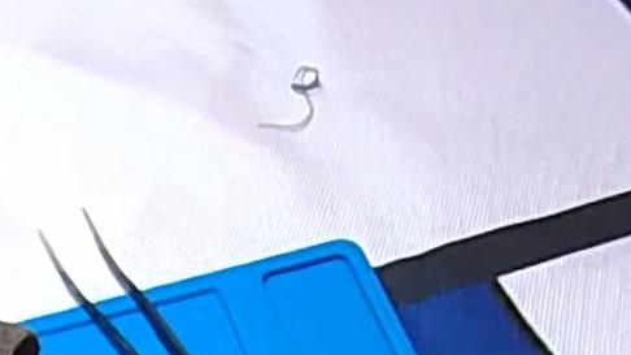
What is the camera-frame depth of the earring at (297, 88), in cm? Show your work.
Edge pixels: (317, 67), (276, 132)
Actual size across the line of sight ~ 2.4 cm
Apparent size = sqrt((317 - 276)**2 + (132 - 67)**2) = 77 px
Focal length ~ 1040 px
Distance from the camera = focal length * actual size / apparent size = 1040 * 2.4 / 77 = 32.4 cm
